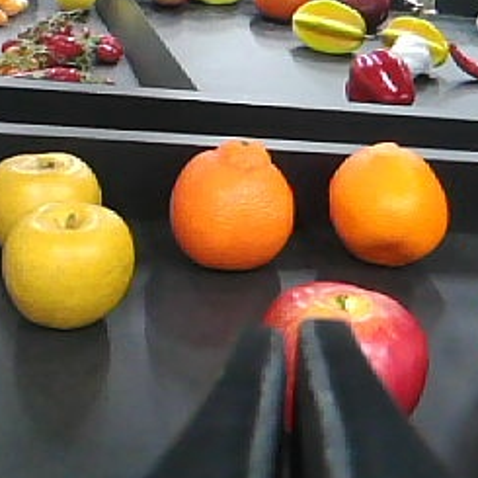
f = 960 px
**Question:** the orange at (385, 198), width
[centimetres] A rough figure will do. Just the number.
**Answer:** 9

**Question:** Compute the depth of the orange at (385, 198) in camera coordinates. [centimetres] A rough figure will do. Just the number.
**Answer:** 73

